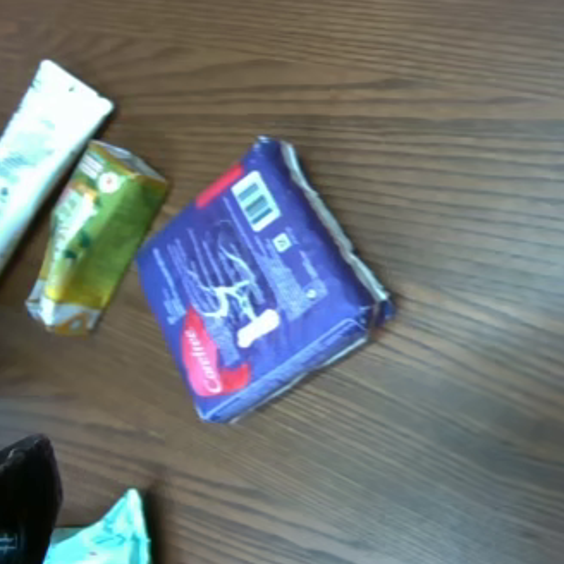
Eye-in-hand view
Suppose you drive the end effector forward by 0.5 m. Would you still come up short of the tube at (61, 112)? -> no
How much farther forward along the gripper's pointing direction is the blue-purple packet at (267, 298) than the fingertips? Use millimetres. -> 202
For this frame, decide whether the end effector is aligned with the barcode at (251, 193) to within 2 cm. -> no
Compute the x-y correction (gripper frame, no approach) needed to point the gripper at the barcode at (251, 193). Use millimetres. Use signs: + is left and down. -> 44, 27
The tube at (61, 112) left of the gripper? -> yes
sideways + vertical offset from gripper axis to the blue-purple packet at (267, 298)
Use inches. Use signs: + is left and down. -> 1.3, 3.0
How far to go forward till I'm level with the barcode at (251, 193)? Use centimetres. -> 23.8
